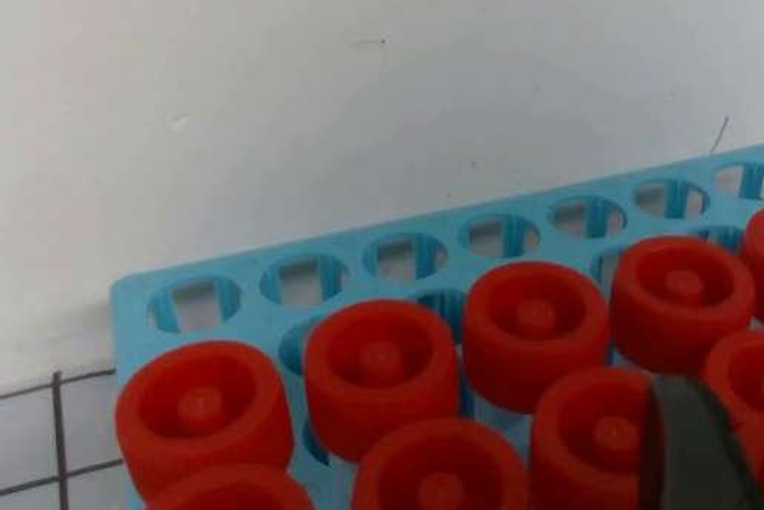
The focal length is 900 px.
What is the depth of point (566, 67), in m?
0.341
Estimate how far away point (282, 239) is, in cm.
33.0
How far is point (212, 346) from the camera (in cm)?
17.9
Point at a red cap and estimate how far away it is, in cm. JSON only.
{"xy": [205, 405], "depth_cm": 16.8}
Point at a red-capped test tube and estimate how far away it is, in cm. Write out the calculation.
Location: (535, 313)
Endpoints: (472, 402), (580, 274)
Apparent size = √((580 - 472)² + (402 - 274)²) = 167 px
Physical size ≈ 3.6 cm
Depth = focal length × physical size / apparent size = 900 × 3.6 / 167 = 19.4 cm
